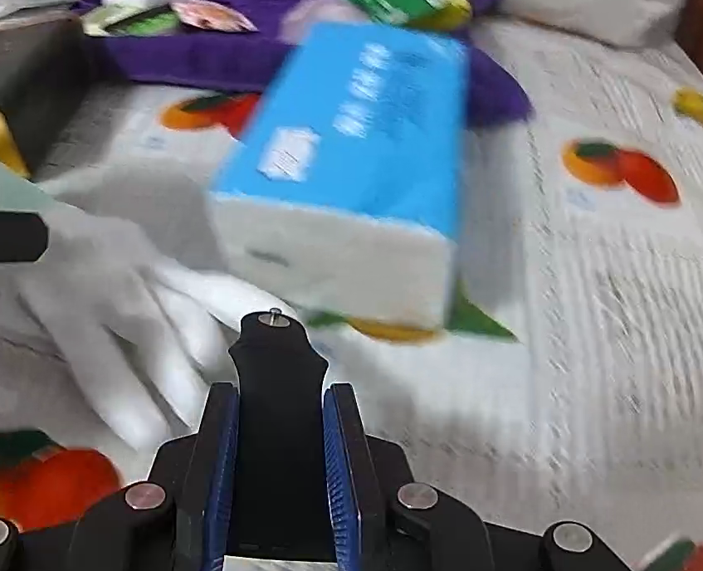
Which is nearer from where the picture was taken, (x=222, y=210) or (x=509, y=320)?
(x=222, y=210)

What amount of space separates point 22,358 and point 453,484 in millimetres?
179

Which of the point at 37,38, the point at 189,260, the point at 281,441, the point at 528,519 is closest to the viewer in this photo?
the point at 281,441

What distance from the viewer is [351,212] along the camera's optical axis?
16.6 centimetres

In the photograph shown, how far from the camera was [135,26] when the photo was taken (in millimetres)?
327

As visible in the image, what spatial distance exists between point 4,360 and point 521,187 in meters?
0.27

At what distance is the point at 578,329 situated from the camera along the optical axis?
20.7 cm

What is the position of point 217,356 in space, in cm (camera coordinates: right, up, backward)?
(-4.8, -2.6, -18.0)

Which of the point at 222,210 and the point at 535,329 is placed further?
the point at 535,329

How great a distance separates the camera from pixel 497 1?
0.39 m

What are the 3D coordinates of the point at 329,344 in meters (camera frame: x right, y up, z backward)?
(-0.009, -0.023, -0.198)

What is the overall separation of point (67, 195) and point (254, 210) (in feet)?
0.48

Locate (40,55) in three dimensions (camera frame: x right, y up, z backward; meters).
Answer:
(-0.184, 0.140, -0.243)

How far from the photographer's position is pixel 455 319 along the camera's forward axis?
0.684 feet

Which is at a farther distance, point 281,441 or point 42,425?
point 42,425

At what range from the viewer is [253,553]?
0.335 ft

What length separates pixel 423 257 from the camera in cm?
17.3

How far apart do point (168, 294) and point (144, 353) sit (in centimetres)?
2.5

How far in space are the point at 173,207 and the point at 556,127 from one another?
0.24 meters

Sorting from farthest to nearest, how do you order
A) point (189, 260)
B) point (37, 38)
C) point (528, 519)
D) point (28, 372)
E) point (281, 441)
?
point (37, 38), point (189, 260), point (28, 372), point (528, 519), point (281, 441)

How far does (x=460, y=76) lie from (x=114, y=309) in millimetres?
187

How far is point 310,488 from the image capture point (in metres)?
0.11

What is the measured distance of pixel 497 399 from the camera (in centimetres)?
18.6
